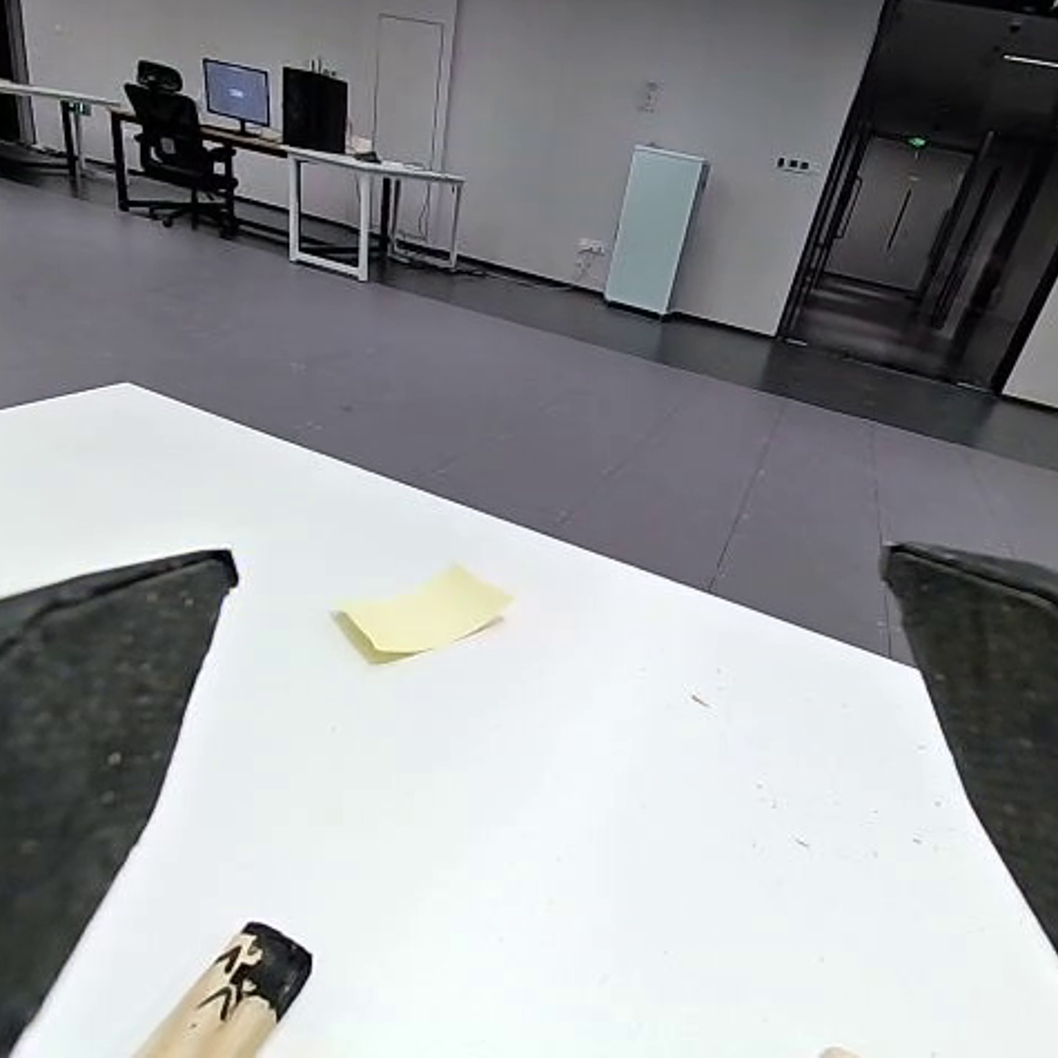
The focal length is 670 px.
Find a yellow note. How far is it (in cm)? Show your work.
Location: (426, 611)
Edges: (353, 639), (500, 589)
Apparent size = sqrt((500 - 353)^2 + (639 - 589)^2) = 155 px
True size: about 9.5 cm
Depth = focal length * true size / apparent size = 670 * 9.5 / 155 = 41.1 cm
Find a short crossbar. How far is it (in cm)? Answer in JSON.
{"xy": [234, 978], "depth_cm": 20.0}
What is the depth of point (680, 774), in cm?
31.6
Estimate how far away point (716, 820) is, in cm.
29.5
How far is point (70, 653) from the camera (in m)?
0.066
